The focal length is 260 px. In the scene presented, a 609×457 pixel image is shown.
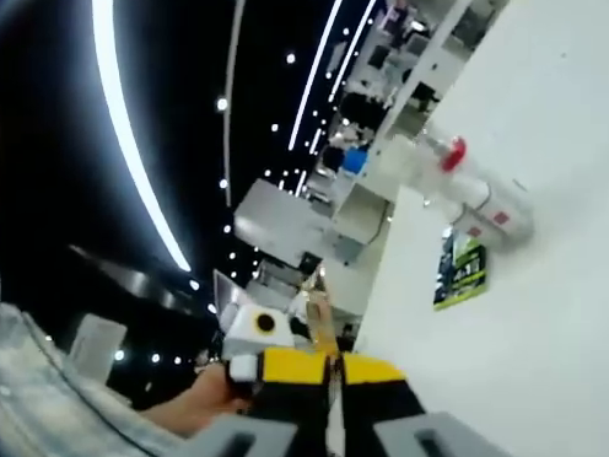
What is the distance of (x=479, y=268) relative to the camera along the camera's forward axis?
0.277m

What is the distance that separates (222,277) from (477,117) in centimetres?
78.7

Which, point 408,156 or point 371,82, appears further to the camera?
point 371,82

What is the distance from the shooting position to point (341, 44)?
5038 mm

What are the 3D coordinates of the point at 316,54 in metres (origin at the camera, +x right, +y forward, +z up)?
(0.122, 4.252, 3.442)

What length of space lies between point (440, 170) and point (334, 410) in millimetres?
545

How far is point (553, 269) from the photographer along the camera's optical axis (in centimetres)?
15.6

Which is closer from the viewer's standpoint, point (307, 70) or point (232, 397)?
point (232, 397)

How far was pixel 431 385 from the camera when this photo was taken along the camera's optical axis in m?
0.255

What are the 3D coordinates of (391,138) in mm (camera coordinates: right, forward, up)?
(906, 2534, 983)

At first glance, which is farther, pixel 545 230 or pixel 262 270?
pixel 262 270

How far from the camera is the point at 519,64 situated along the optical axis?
0.306 meters

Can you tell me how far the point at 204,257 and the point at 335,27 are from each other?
5.697 metres

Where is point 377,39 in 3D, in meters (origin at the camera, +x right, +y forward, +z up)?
(1.488, 4.512, 4.319)

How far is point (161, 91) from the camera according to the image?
212.3 centimetres

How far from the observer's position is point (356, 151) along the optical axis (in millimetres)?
3061

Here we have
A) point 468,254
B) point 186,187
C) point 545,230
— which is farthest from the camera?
point 186,187

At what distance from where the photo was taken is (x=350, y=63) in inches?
203.98

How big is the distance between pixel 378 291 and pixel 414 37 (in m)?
3.909

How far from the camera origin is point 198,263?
479.8 centimetres

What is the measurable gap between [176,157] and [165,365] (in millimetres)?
4051

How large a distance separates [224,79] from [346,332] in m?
3.231

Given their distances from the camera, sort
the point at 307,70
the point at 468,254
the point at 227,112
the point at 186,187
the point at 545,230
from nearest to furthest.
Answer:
the point at 545,230 < the point at 468,254 < the point at 227,112 < the point at 186,187 < the point at 307,70
